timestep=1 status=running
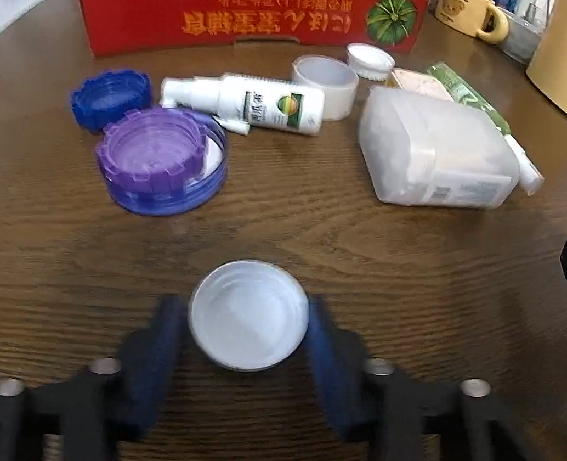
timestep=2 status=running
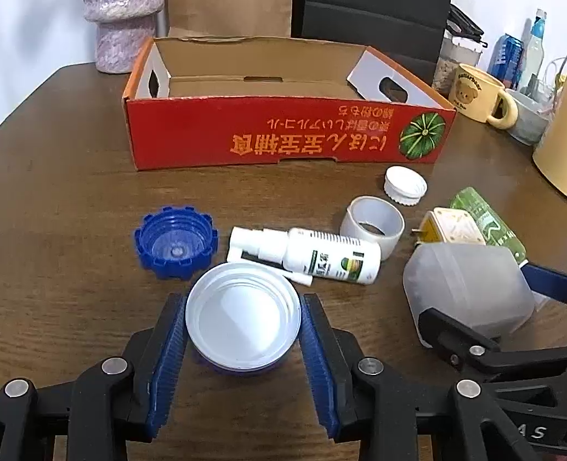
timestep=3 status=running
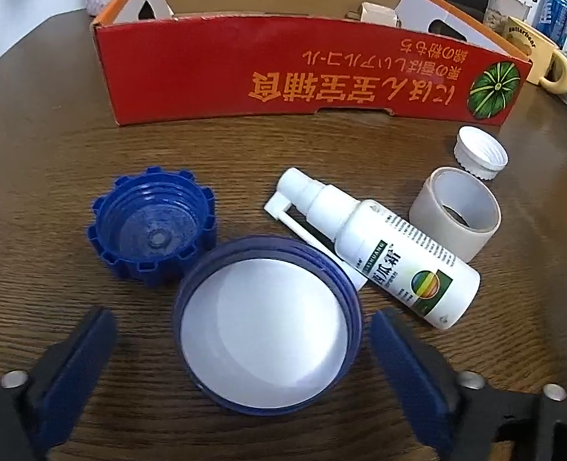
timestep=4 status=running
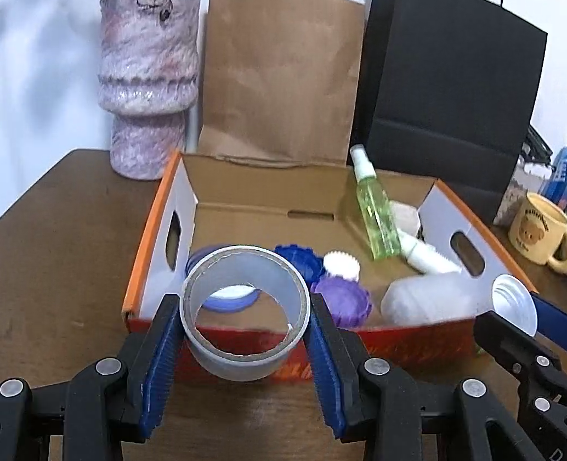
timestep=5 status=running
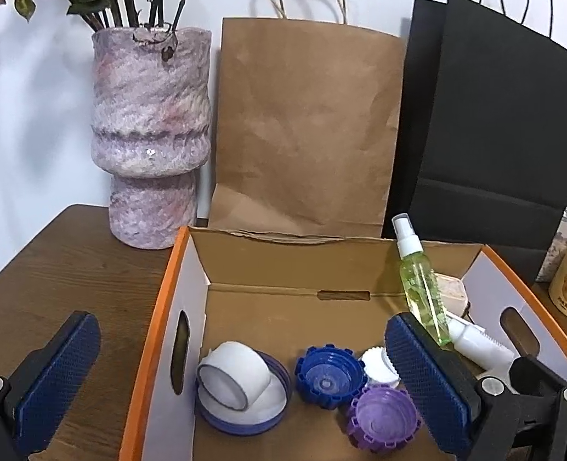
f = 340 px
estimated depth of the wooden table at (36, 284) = 26.9 cm
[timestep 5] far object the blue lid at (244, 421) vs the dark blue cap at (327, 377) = The dark blue cap
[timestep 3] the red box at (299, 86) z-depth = 19.3 cm
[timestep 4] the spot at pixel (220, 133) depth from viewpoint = 43.6 cm
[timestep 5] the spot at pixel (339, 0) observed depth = 32.6 cm
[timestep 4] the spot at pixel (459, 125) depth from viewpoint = 38.3 cm
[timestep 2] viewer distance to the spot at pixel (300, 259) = 20.6 cm
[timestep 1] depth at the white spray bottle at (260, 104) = 17.6 cm
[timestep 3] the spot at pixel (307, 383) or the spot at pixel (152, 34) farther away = The spot at pixel (152, 34)
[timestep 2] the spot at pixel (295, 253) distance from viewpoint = 20.6 cm
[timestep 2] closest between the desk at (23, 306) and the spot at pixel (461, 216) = The desk at (23, 306)
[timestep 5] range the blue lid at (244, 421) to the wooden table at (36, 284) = 24.4 cm
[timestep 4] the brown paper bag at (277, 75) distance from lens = 38.8 cm
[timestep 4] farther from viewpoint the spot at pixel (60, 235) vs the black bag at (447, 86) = The black bag at (447, 86)
